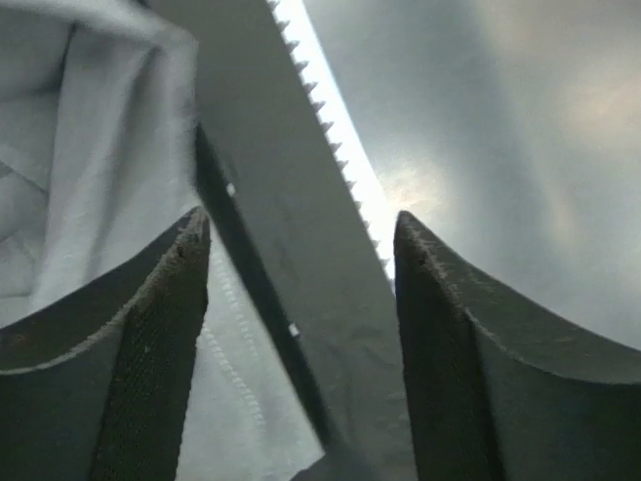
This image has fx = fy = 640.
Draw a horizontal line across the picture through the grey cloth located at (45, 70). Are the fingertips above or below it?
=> The fingertips appear below the grey cloth located at (45, 70) in the picture.
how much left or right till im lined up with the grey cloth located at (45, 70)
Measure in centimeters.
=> It comes to 11.1 centimeters left.
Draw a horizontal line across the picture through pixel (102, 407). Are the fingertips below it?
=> No.
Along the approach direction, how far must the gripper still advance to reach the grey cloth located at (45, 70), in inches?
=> 4.6 inches.
